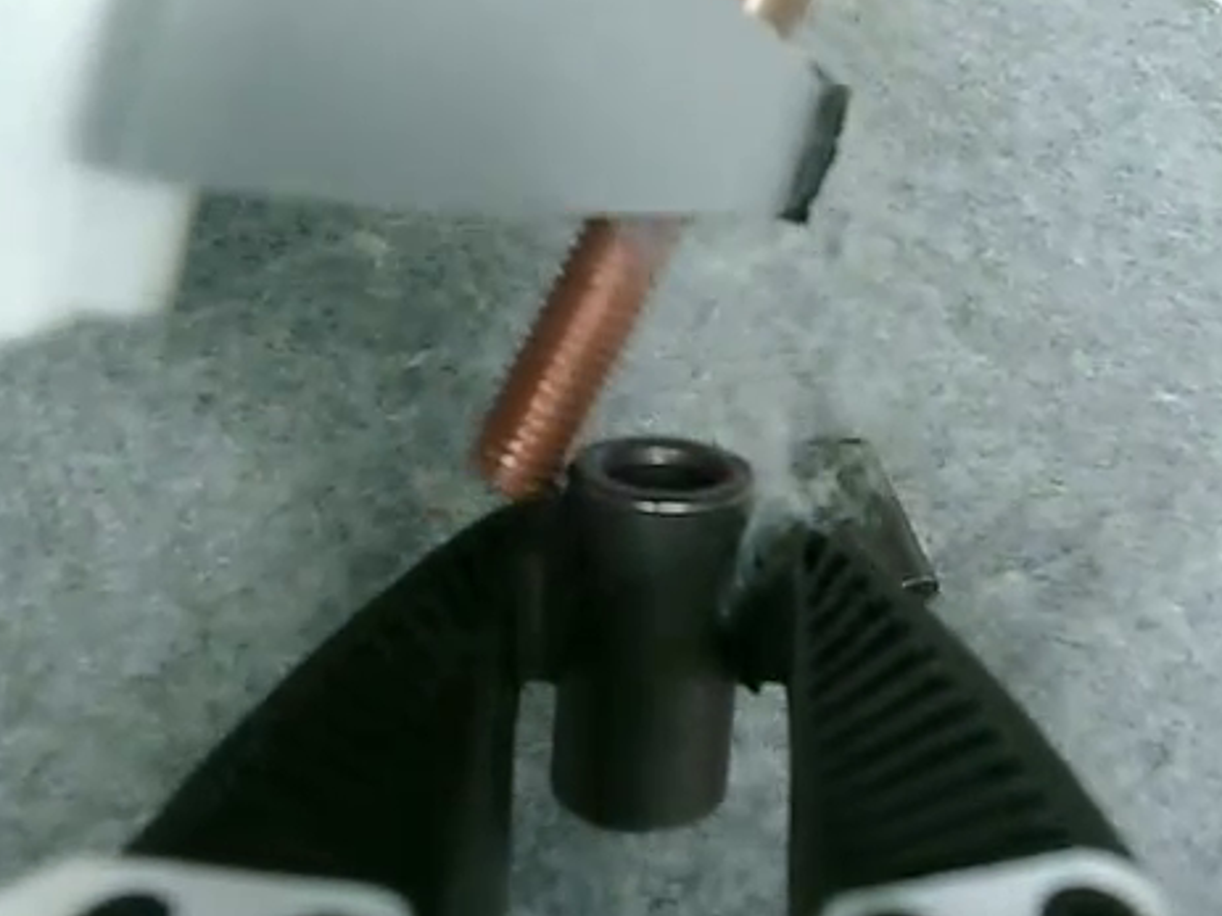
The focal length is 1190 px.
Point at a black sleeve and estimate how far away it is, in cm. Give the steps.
Pixel: (647, 632)
Edge pixels: (621, 829), (658, 437)
Apparent size = √((658 − 621)² + (829 − 437)²) = 394 px
True size ≈ 3.8 cm
Depth = focal length × true size ÷ apparent size = 1190 × 3.8 ÷ 394 = 11.5 cm
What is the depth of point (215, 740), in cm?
19.0
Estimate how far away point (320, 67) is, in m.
0.062
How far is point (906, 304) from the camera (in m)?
0.301
